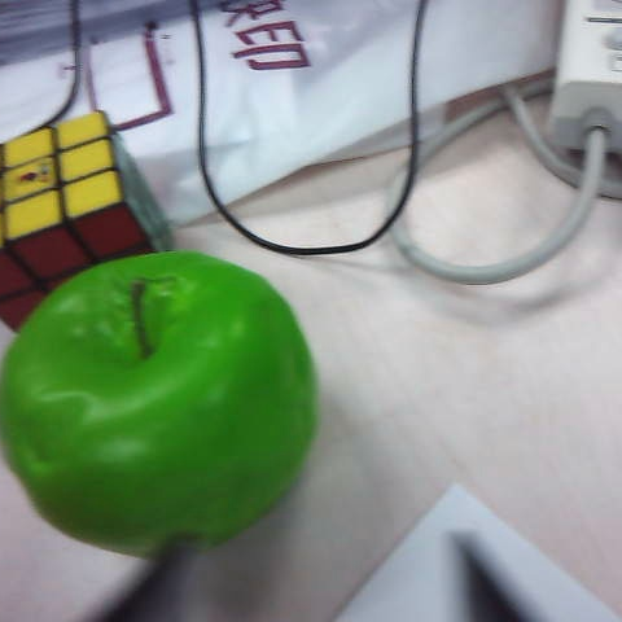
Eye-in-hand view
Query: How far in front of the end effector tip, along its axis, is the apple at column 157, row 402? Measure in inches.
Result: 1.4 inches
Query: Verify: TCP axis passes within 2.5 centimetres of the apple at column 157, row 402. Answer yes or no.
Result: No
